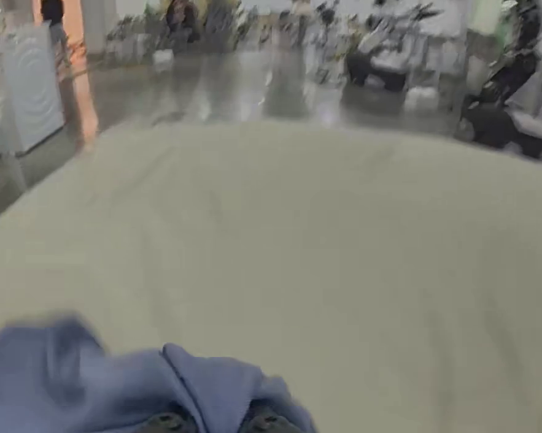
Q1. When you look at this picture and think about how far things are from the camera, which would you say is nearer, the spot at 1,233 or the spot at 379,22? Use a full sentence.
A1. The nearer to the camera, of the spot at 1,233 and the spot at 379,22, is the spot at 1,233.

Q2. Order the spot at 496,163 and the spot at 172,320 by distance to the camera: which is closest? Use a full sentence.
A2. Comparing the spot at 496,163 and the spot at 172,320, the smaller distance from the camera belongs to the spot at 172,320.

Q3. I want the one farther from the camera, the spot at 484,19 or the spot at 399,140. Use a full sentence.
A3. Checking the spot at 484,19 against the spot at 399,140, the farther from the camera turns out to be the spot at 484,19.

